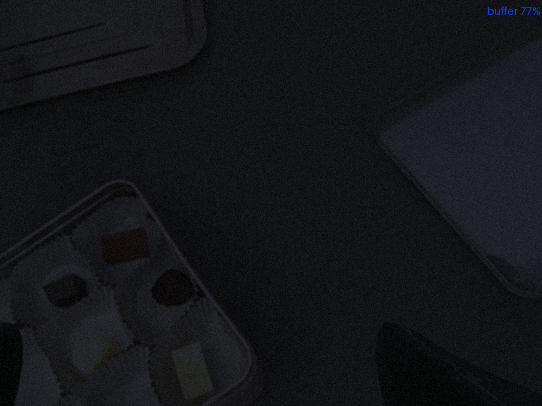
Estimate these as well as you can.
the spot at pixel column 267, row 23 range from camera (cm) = 56.8
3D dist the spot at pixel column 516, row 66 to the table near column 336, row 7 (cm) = 16.4
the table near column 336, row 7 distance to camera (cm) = 56.7
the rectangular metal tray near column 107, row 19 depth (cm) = 59.9
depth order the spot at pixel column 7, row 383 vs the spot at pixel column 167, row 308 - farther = spot at pixel column 167, row 308
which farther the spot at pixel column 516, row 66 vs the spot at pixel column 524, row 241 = spot at pixel column 516, row 66
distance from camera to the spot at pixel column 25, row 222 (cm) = 49.5
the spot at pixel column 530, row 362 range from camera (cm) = 39.7
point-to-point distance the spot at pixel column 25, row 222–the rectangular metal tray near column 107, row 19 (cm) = 23.0
